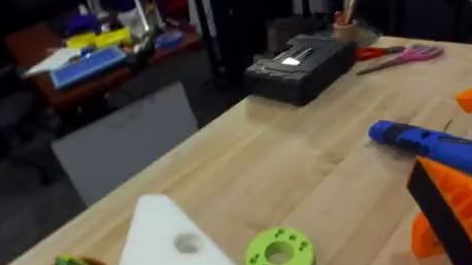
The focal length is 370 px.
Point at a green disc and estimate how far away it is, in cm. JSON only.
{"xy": [278, 256], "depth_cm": 49.5}
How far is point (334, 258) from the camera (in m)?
0.476
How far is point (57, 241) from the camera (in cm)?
61.6
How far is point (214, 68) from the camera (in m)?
2.906
